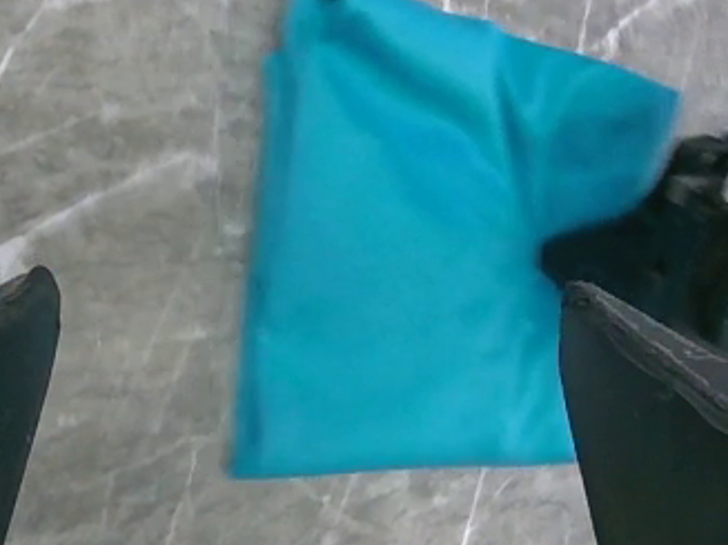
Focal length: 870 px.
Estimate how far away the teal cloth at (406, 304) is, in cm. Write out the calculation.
Real span ≈ 21.8 cm
Opposite edges: (355, 469), (493, 25)
Span in pixels = sqrt((493 - 355)^2 + (469 - 25)^2) = 465 px
Distance = focal length * real span / span in pixels = 870 * 21.8 / 465 = 40.8 cm
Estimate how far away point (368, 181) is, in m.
0.386
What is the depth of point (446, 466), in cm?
41.5
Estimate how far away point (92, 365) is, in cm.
31.7
